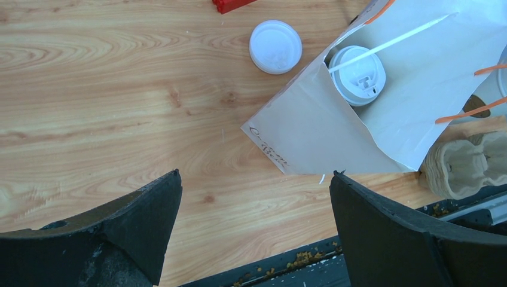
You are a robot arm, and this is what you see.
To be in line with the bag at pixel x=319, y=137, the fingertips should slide 63 mm to the right.
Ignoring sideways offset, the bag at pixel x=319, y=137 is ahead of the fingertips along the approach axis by 92 mm.
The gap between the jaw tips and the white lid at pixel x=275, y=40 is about 364 mm.
